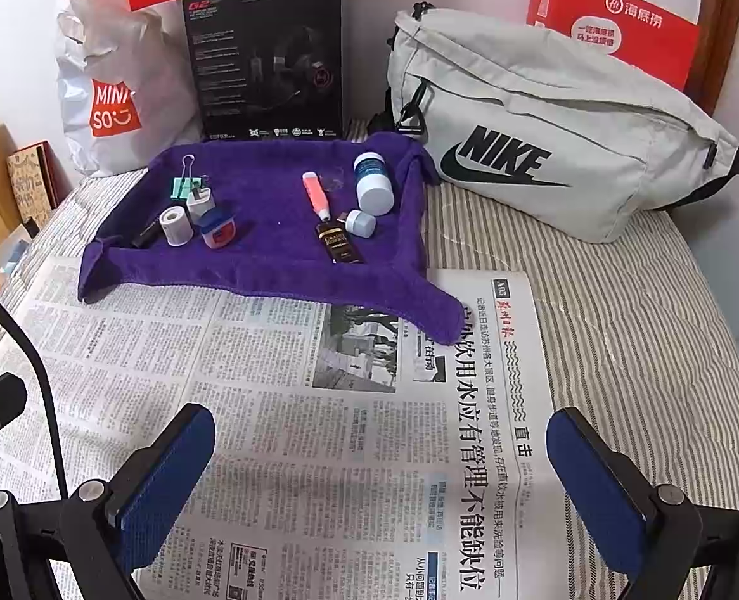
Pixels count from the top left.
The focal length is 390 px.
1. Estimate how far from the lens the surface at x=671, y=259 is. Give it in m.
Depth: 0.369 m.
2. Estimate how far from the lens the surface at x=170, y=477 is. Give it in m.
Depth: 0.076 m.
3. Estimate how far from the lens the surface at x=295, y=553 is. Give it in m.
Depth: 0.196 m.
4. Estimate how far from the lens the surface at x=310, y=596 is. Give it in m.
Depth: 0.179 m.
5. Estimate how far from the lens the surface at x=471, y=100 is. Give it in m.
Depth: 0.358 m.
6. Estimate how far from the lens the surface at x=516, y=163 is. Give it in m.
Depth: 0.357 m.
